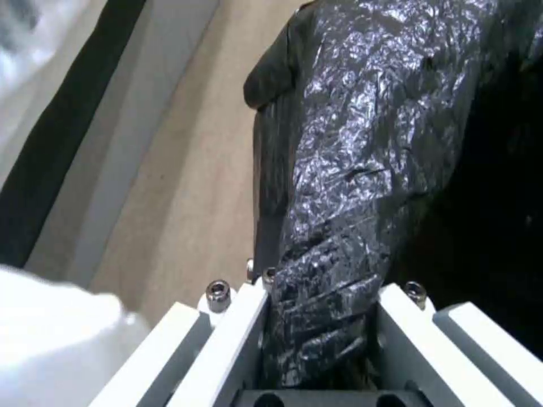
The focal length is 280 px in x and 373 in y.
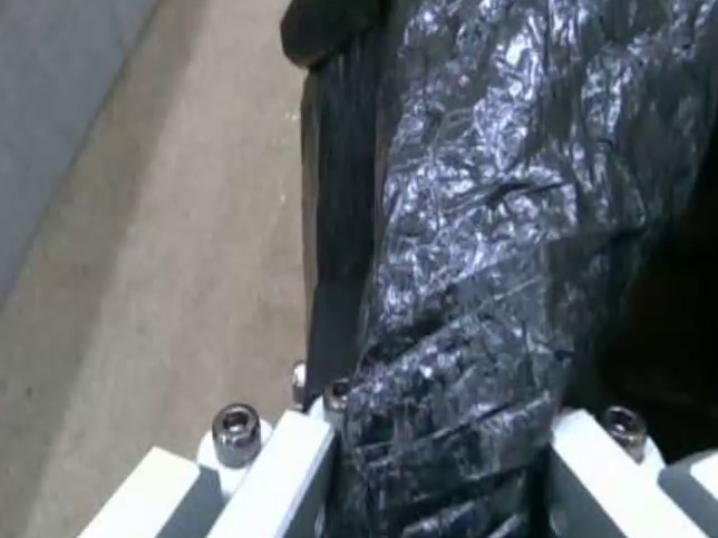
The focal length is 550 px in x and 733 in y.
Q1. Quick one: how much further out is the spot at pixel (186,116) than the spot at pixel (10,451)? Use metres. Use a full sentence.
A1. Taking the spot at pixel (10,451) as the reference, the spot at pixel (186,116) is farther away by 0.101 m.

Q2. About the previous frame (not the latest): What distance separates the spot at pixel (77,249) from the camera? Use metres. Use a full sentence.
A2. The camera is separated from the spot at pixel (77,249) by 0.466 m.

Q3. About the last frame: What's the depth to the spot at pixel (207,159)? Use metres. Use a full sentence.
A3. The spot at pixel (207,159) is at a depth of 0.531 m.

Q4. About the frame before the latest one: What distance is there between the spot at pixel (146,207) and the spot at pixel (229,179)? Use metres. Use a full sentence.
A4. The spot at pixel (146,207) and the spot at pixel (229,179) are 0.173 m apart.

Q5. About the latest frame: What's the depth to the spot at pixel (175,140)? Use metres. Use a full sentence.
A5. In camera coordinates, the spot at pixel (175,140) has a depth of 0.542 m.

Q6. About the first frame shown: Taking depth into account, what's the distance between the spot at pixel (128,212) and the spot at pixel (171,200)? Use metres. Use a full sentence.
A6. Taking depth into account, the spot at pixel (128,212) and the spot at pixel (171,200) are 0.089 m apart.

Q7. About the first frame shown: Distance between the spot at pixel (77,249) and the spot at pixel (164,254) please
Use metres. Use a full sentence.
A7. The distance of the spot at pixel (77,249) from the spot at pixel (164,254) is about 0.140 m.

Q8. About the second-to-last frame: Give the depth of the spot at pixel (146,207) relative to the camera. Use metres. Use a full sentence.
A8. In camera coordinates, the spot at pixel (146,207) has a depth of 0.557 m.

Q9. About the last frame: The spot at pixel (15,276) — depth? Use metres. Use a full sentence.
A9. The camera is separated from the spot at pixel (15,276) by 0.501 m.

